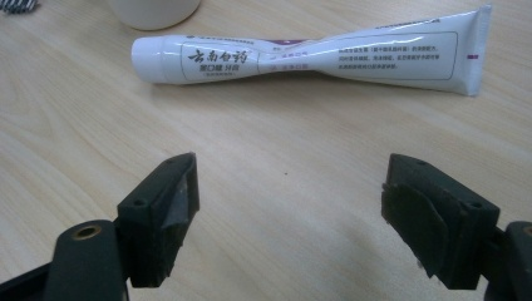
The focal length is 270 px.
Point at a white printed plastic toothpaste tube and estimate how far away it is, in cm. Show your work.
Location: (423, 53)
Edge pixels: (149, 81), (484, 49)
Size in pixels = √((484 − 149)² + (81 − 49)²) = 337 px
Physical size ≈ 19.0 cm
Depth = focal length × physical size ÷ size in pixels = 270 × 19.0 ÷ 337 = 15.2 cm
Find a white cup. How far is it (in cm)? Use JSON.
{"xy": [148, 15], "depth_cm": 19.5}
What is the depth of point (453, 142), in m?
0.142
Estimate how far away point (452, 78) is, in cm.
14.9
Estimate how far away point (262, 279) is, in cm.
11.8
